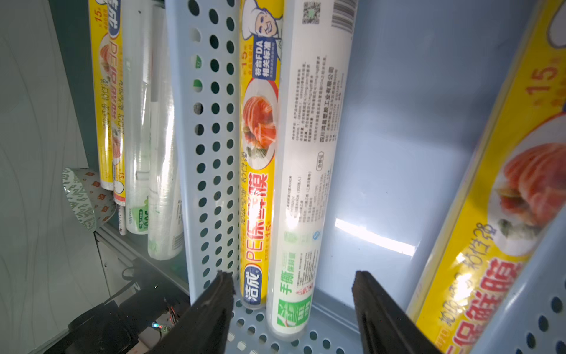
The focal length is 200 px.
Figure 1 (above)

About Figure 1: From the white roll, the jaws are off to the right as seen in the photo.
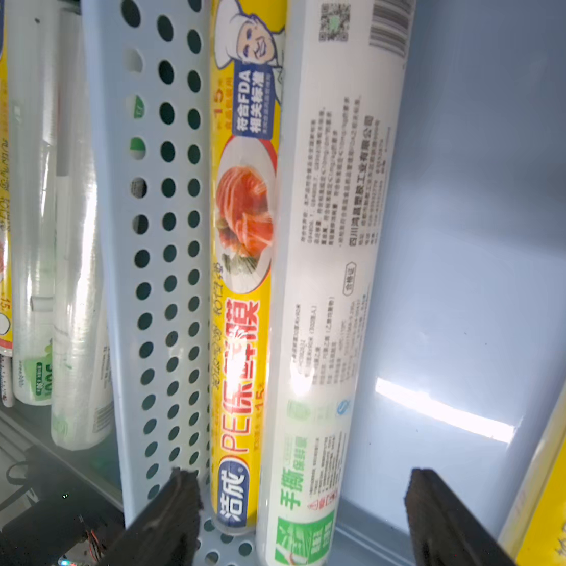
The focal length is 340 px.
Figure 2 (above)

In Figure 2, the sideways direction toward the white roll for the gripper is left.
